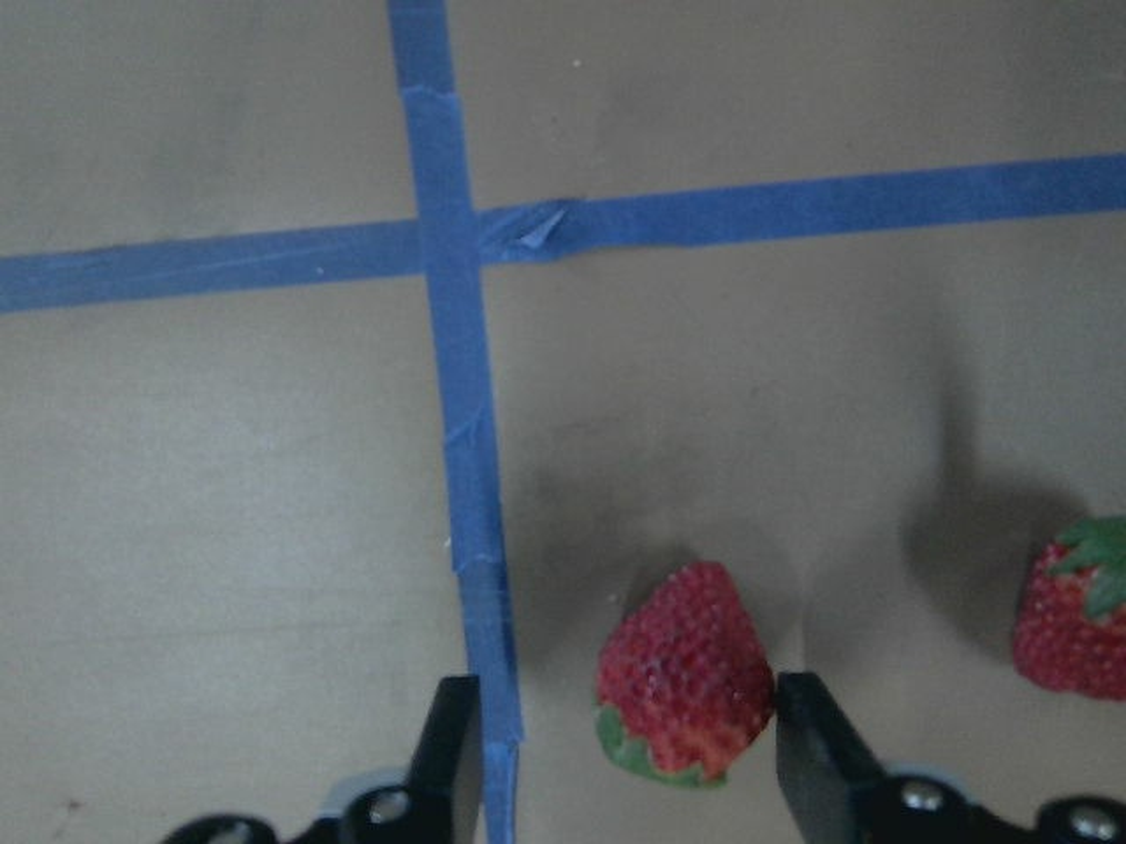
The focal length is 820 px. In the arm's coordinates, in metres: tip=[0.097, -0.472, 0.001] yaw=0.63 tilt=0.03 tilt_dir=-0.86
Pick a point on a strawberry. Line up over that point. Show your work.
Strawberry: at (687, 677)
Where the gripper would land: (627, 718)
Gap right in the image ≈ 0.010 m
Gap up in the image ≈ 0.017 m
Image right, in the arm's axes = (cos(yaw), sin(yaw)) = (cos(0.63), sin(0.63)) = (0.808, 0.589)
Image up, in the arm's axes = (-sin(yaw), cos(yaw)) = (-0.589, 0.808)
Move = gap right × image right + gap up × image up = 0.010 × (0.808, 0.589) + 0.017 × (-0.589, 0.808) = (-0.002, 0.020) m
New position = tip + move = (0.097, -0.472) + (-0.002, 0.020) = (0.095, -0.452) m
Distance to move = √((-0.002)² + 0.020²) = 0.02010 m
Lined up already (within 0.02 m)? 0.02010 ≥ 0.02, so no
